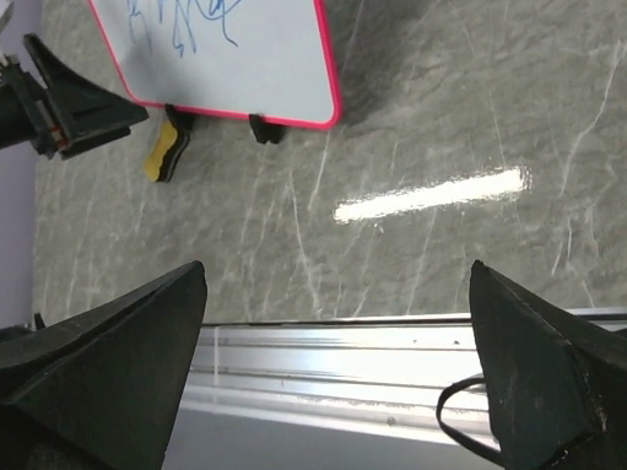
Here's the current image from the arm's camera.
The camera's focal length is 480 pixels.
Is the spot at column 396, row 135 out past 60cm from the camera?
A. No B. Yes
A. No
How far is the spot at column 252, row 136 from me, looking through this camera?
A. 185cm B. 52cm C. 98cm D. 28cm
B. 52cm
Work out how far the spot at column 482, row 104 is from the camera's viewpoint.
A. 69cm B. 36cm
B. 36cm
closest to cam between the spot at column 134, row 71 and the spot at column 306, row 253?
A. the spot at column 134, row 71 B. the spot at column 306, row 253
B. the spot at column 306, row 253
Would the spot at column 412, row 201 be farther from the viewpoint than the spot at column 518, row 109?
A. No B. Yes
B. Yes
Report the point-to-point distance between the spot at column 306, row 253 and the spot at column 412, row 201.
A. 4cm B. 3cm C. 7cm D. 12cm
D. 12cm
